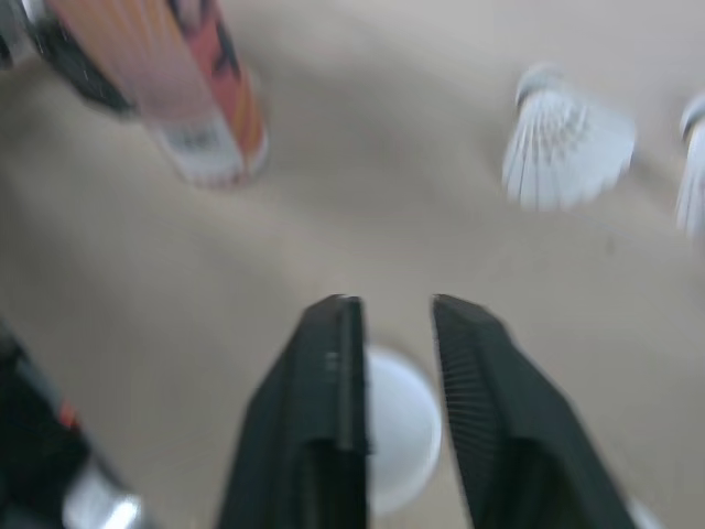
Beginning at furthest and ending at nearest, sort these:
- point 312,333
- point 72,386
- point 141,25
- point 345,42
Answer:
point 345,42, point 72,386, point 141,25, point 312,333

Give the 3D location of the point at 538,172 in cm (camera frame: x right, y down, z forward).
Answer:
(9.3, -4.7, 21.5)

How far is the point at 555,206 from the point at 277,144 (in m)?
0.168

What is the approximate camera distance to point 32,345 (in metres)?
0.229

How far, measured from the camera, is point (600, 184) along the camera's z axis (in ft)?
0.763

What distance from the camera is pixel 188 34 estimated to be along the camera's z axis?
0.183 meters

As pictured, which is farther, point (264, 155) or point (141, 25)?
point (264, 155)

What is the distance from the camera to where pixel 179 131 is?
0.221 metres

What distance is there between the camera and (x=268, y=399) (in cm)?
6.5

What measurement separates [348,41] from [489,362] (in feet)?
0.958

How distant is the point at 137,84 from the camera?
19.1cm

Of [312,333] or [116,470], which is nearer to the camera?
[312,333]

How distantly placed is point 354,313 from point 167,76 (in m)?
0.166

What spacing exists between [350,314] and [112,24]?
0.163 meters

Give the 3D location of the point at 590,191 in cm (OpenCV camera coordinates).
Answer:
(13.0, -4.1, 23.3)

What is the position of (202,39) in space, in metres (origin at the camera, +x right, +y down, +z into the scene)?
(-0.066, -0.100, 0.189)

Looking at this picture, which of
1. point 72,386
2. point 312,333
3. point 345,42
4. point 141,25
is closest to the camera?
point 312,333

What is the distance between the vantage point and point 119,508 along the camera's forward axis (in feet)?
0.668

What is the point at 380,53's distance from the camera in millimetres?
295

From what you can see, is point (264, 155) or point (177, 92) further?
point (264, 155)

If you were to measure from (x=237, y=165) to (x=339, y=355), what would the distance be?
206mm

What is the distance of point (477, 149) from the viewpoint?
0.255 meters
